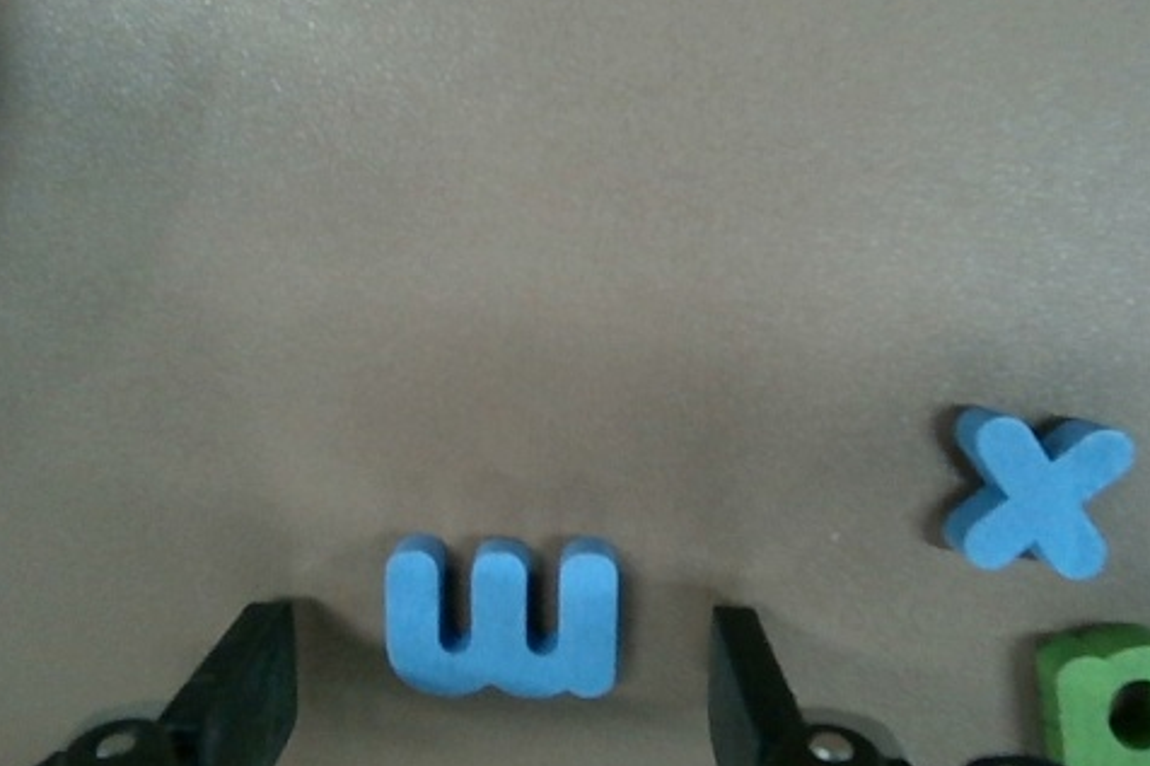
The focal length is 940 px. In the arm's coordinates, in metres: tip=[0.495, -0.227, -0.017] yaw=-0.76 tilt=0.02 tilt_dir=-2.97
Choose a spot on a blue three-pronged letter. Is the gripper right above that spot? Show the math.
Blue three-pronged letter: at (506, 617)
Going straight down, the gripper lands at: (499, 678)
Error right in the picture ≈ 0.003 m
Error up in the picture ≈ 0.018 m
Picture right, in the arm's axes = (cos(yaw), sin(yaw)) = (cos(-0.76), sin(-0.76)) = (0.725, -0.689)
Picture up, in the arm's axes = (-sin(yaw), cos(yaw)) = (0.689, 0.725)
Move = error right * picture right + error up * picture up = 0.003 * (0.725, -0.689) + 0.018 * (0.689, 0.725) = (0.015, 0.011) m
New position = tip + move = (0.495, -0.227) + (0.015, 0.011) = (0.510, -0.216) m
Distance to move = sqrt(0.015^2 + 0.011^2) = 0.019 m
Lined up (within 0.02 m)? 0.019 < 0.02, so yes
